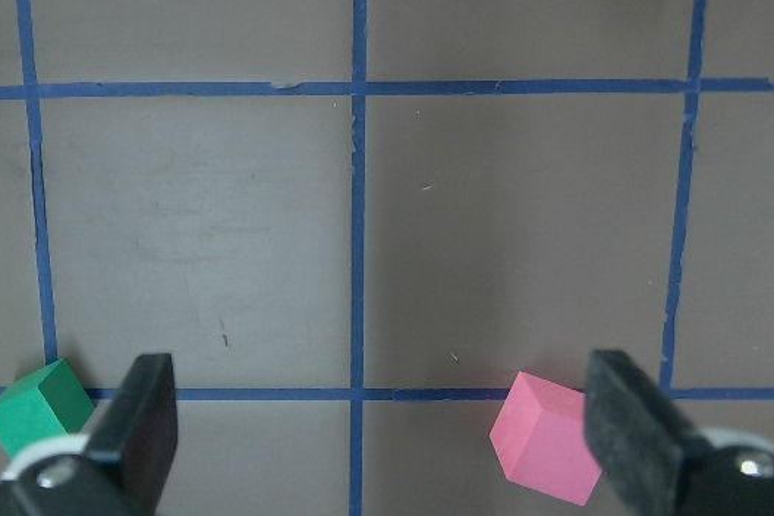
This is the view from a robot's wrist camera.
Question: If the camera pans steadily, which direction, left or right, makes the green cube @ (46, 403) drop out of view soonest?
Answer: right

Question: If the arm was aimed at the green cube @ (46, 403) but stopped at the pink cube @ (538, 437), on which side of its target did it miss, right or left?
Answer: right

